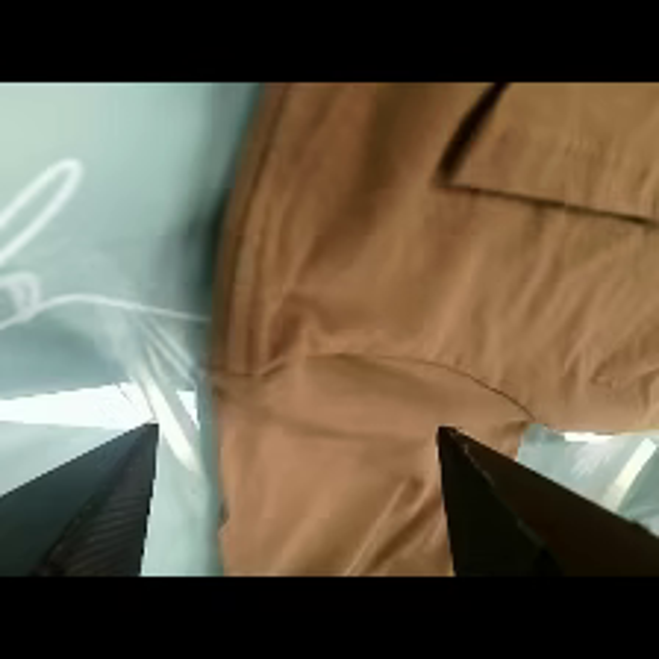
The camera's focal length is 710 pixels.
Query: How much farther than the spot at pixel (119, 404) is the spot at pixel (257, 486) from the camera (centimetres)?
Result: 5.5
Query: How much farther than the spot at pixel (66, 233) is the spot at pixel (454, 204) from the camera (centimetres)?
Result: 6.9
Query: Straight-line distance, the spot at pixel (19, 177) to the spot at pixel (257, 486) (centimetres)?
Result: 13.6
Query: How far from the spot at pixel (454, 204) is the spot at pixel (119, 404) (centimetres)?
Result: 11.6
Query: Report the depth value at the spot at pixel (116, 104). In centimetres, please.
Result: 14.0
